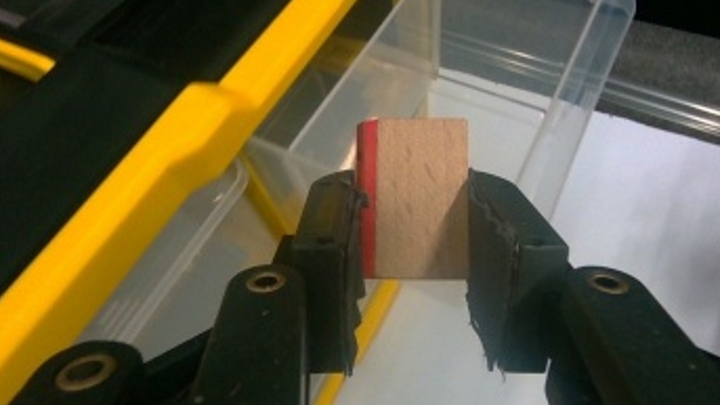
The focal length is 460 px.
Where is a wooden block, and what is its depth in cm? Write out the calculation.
Position in the image: (412, 168)
Endpoints: (412, 120), (412, 278)
Apparent size = 278 − 120 = 158 px
Real size ≈ 3.2 cm
Distance from the camera = focal length × real size / apparent size = 460 × 3.2 / 158 = 9.3 cm
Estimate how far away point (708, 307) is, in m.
0.38
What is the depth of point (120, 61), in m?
0.16
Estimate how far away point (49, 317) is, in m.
0.11
